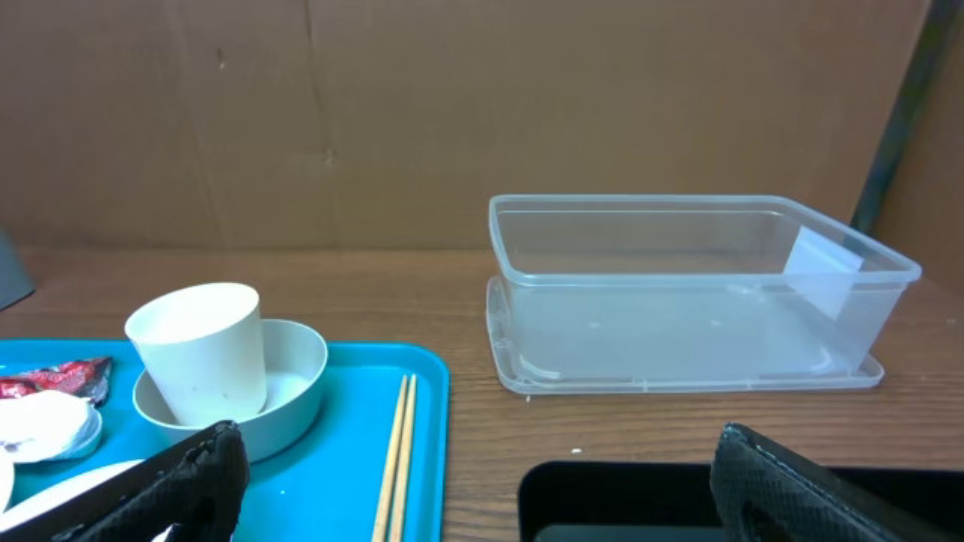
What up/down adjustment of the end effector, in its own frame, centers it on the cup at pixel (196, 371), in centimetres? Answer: down 10.7 cm
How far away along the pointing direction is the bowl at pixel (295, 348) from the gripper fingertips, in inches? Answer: 9.7 in
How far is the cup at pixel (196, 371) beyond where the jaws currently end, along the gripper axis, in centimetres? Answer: 16.8 cm
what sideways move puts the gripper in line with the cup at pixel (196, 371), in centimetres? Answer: left 17.1 cm
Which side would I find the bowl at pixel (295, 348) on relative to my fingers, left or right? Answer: left
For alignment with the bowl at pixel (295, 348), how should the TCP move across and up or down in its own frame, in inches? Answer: left 5.6 in; down 5.6 in
